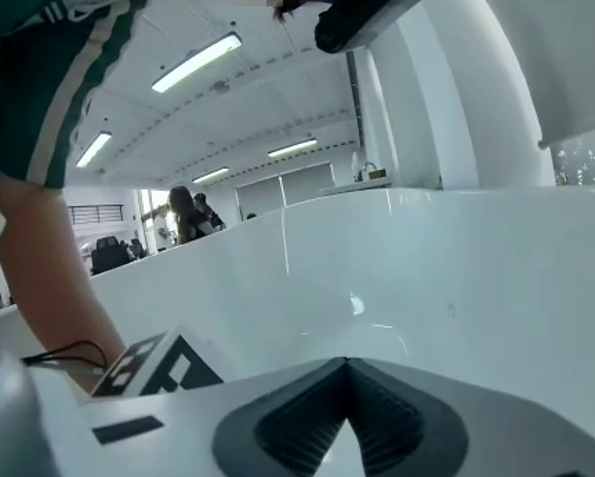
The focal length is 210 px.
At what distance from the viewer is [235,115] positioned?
3.42 meters

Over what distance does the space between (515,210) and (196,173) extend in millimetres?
5887

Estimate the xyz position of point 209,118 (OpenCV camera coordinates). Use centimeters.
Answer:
(-154.2, -197.6, 330.4)

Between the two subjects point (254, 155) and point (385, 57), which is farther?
point (254, 155)

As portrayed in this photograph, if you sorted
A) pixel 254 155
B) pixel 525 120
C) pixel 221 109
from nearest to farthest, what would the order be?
pixel 525 120 → pixel 221 109 → pixel 254 155

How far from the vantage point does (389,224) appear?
660mm

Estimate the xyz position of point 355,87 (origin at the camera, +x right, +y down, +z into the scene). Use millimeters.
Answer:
(767, -2341, 2778)

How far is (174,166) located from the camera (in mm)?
4782

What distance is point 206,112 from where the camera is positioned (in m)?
3.13

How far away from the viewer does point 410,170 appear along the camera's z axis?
4.545 feet

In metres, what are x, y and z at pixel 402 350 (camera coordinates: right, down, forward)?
(0.283, 0.319, 0.489)

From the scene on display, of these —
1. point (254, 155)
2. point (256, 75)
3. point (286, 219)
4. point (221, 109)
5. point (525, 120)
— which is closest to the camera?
point (525, 120)

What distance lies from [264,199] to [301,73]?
3751 mm

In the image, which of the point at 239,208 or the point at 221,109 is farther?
the point at 239,208

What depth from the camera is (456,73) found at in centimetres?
27.7

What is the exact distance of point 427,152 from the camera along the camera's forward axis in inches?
38.10

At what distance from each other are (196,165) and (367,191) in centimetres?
530.3

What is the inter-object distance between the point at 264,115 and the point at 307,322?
3.85 metres

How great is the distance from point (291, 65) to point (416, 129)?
2.10 metres

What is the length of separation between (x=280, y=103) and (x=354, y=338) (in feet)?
12.32

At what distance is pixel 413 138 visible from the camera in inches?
45.61

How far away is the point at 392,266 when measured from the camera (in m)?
0.64

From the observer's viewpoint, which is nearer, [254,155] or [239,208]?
[254,155]
